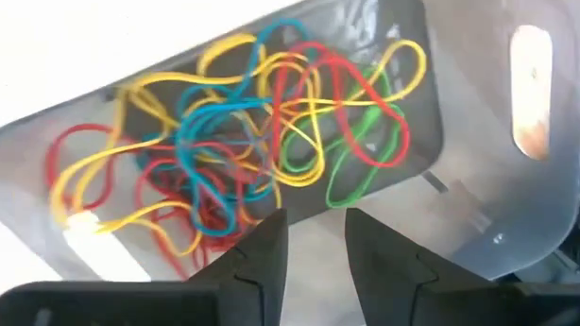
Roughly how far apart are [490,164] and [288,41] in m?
0.165

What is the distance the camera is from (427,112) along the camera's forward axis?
0.189 m

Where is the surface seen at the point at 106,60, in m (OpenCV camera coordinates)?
(-0.093, -0.052, 0.155)

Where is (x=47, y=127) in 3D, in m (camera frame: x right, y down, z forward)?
(-0.132, -0.020, 0.165)

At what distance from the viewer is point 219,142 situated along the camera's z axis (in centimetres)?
17.0

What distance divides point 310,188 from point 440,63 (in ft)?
0.351

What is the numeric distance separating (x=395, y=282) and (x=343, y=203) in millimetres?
144

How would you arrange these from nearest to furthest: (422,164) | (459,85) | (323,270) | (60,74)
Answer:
(60,74) < (459,85) < (422,164) < (323,270)

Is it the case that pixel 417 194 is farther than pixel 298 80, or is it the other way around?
pixel 417 194

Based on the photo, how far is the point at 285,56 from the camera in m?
0.162

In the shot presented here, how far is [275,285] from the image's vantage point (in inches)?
2.90

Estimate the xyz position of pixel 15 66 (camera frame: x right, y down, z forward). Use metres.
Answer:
(-0.136, -0.048, 0.151)

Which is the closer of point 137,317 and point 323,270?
point 137,317

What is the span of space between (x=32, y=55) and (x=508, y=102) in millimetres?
270

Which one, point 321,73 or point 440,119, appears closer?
point 321,73

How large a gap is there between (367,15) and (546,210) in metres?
0.179

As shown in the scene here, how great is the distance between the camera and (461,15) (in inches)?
6.59

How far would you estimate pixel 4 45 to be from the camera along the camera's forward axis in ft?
0.480

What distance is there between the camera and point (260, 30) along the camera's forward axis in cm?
15.7

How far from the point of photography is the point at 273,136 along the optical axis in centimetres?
17.5

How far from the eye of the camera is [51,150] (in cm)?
17.1

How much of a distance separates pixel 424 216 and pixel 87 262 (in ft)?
0.794

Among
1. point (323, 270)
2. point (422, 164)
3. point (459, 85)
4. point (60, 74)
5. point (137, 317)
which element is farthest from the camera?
point (323, 270)
